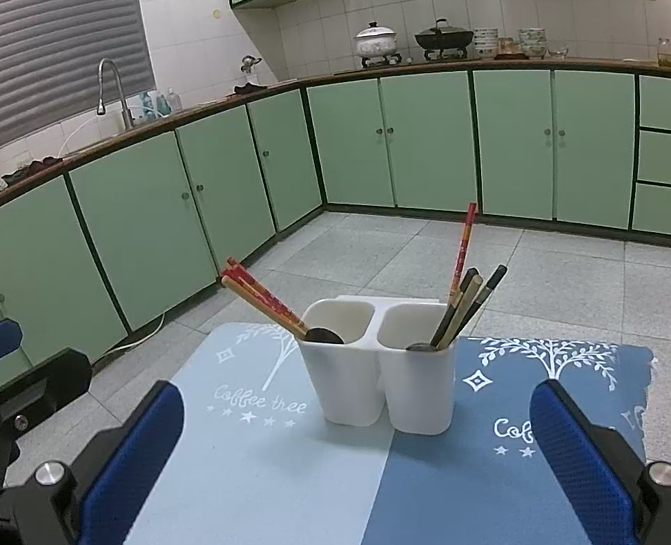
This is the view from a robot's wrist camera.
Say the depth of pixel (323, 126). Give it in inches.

About 87.5 in from the camera.

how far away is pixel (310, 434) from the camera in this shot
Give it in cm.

About 43.8 cm.

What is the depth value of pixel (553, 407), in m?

Pixel (553, 407) sits about 0.098 m away.

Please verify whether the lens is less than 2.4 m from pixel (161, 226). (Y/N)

Y

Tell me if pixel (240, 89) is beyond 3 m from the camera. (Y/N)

N

